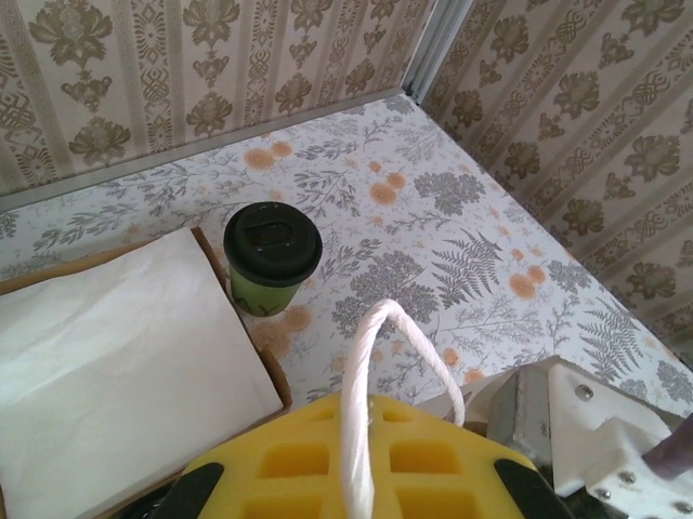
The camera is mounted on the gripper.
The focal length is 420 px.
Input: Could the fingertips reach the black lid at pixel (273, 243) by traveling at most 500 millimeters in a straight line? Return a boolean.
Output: True
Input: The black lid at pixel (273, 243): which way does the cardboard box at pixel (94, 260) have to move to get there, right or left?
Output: Right
